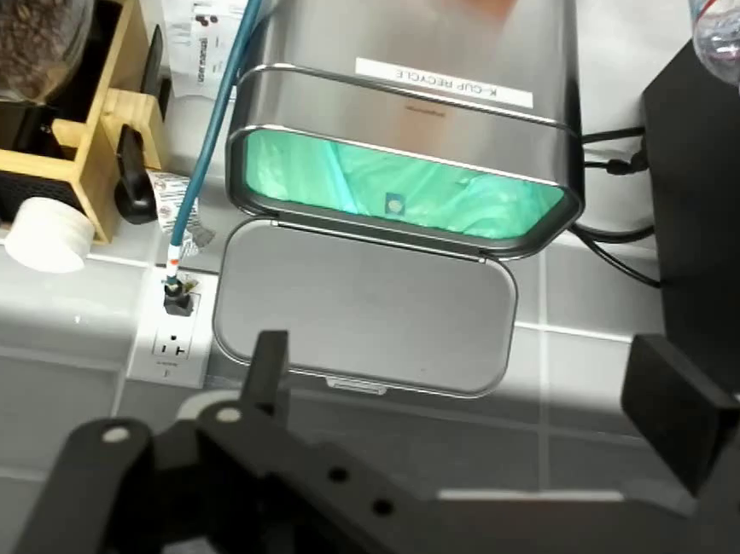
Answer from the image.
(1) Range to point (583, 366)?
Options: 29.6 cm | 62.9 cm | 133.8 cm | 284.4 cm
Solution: 62.9 cm
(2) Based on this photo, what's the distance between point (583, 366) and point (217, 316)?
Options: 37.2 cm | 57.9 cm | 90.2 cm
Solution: 37.2 cm
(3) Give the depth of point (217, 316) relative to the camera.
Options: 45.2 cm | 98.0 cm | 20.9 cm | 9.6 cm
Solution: 45.2 cm
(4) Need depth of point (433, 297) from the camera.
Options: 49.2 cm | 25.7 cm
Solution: 49.2 cm
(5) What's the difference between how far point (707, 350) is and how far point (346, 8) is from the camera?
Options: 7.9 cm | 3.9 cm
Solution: 7.9 cm
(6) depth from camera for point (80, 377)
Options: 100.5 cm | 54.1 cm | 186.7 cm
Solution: 54.1 cm
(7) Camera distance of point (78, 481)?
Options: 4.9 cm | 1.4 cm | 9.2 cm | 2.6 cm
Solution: 9.2 cm
